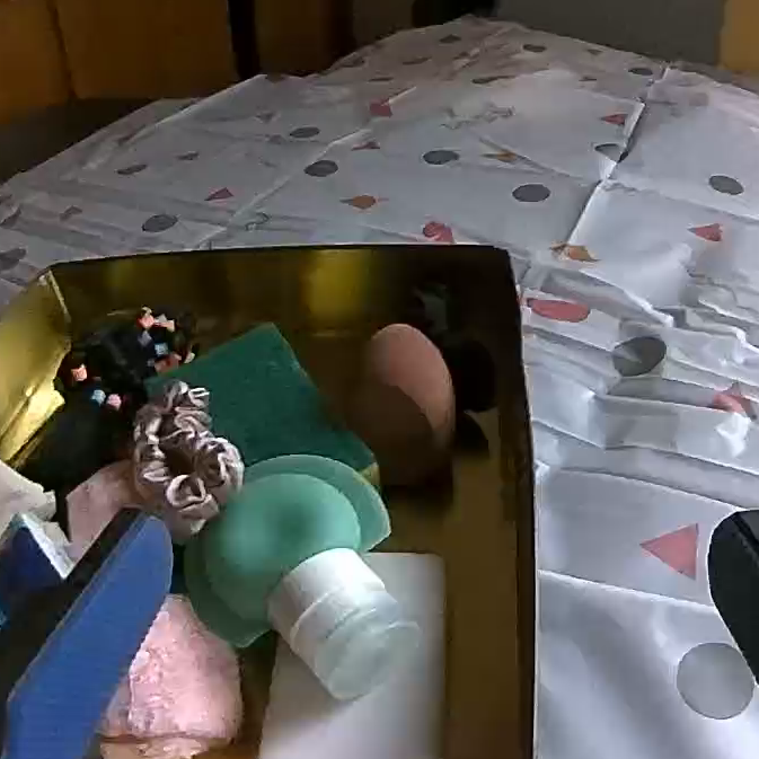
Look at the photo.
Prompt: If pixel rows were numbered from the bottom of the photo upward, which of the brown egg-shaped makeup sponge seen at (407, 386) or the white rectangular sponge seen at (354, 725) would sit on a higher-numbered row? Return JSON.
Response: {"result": "the brown egg-shaped makeup sponge"}

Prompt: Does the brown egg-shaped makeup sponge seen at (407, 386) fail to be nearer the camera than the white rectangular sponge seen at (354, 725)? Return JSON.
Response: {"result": "yes"}

